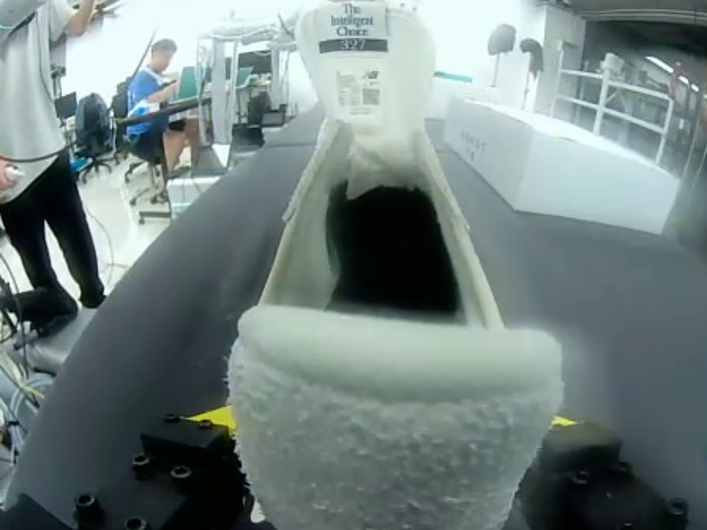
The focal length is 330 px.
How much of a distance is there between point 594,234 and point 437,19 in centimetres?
437.7

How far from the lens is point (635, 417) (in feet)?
0.400

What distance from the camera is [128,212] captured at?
2203mm

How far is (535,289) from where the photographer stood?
0.732ft

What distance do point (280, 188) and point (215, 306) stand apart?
0.686 ft

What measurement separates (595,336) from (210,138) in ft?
7.576

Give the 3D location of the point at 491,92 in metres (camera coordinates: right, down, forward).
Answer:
(0.442, -0.584, 0.933)

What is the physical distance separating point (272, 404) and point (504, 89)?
4.885 metres

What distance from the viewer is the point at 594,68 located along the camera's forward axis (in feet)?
10.659

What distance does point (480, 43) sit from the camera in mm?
3454

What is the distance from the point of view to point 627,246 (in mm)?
301

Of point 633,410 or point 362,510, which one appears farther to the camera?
point 633,410

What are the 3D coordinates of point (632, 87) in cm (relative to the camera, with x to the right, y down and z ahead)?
(286.4, -197.7, 221.9)

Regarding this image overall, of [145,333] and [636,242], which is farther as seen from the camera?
[636,242]

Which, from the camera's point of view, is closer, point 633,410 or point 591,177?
point 633,410

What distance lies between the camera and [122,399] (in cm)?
13.5

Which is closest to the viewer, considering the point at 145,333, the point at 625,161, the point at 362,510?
the point at 362,510

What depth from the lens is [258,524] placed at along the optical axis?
3.71 inches

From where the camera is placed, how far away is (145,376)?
150mm

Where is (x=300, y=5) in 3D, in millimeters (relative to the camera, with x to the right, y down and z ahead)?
(-274, -1178, 1165)

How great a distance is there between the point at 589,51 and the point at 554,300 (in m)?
5.471

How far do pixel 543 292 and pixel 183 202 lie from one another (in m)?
2.055

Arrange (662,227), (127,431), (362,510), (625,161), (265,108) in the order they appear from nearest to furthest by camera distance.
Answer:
(362,510) < (127,431) < (625,161) < (662,227) < (265,108)
